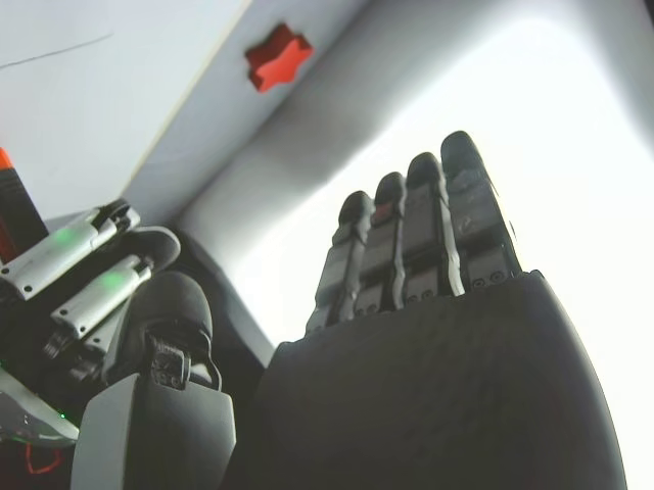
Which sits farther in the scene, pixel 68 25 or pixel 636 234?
pixel 636 234

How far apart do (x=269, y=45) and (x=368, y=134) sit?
152 millimetres

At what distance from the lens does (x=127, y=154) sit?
27.0 cm

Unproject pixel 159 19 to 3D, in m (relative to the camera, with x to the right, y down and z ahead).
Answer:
(-0.102, -0.130, 0.178)

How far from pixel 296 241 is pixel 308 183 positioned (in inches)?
3.39

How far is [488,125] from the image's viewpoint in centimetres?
36.4

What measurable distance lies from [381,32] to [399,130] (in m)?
0.099

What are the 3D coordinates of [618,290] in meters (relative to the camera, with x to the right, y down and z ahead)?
(0.317, 0.035, 0.394)

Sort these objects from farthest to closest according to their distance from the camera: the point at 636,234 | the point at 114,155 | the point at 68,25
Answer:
the point at 636,234
the point at 114,155
the point at 68,25

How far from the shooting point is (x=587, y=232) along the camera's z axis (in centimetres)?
37.8

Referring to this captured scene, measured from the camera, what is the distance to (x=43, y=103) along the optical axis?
0.173m

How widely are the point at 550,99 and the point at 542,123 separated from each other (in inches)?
0.89

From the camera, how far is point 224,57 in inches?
9.79

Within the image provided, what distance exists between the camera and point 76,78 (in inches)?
6.85

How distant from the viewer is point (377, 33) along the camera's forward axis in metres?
0.351

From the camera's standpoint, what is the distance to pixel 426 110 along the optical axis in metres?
0.372

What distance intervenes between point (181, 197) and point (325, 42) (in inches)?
10.23

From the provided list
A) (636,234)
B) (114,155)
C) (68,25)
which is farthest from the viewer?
(636,234)

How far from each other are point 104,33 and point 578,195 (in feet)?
1.392

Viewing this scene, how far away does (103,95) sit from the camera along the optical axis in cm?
19.9

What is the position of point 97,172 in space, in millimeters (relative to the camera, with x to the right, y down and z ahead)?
(-200, -70, 264)

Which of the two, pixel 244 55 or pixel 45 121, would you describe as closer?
pixel 45 121

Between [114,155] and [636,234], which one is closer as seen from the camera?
[114,155]
